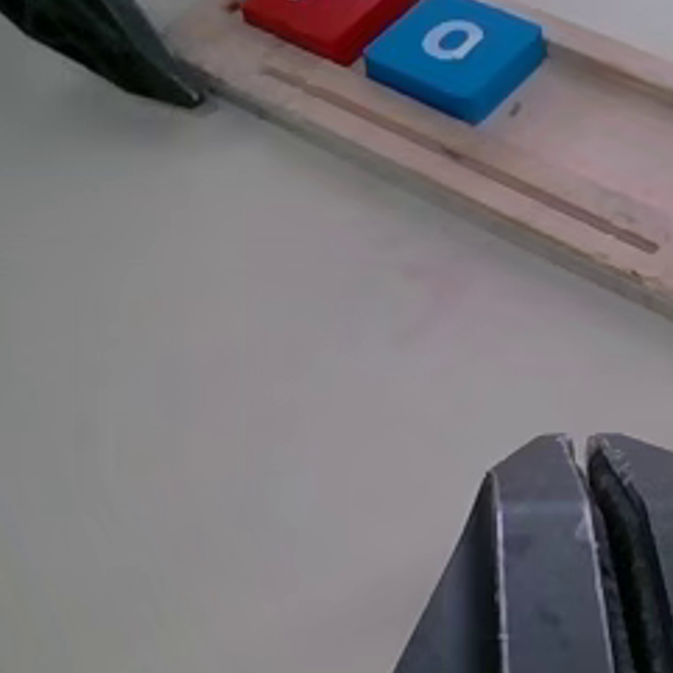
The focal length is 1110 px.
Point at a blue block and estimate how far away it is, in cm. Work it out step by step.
Position in the image: (459, 54)
Edges: (394, 23), (520, 82)
Size in the image = √((520 − 394)² + (82 − 23)²) = 139 px
True size ≈ 3.4 cm
Distance = focal length × true size / size in the image = 1110 × 3.4 / 139 = 27.2 cm
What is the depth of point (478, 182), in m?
0.241
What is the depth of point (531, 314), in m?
0.224
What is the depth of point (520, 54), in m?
0.254
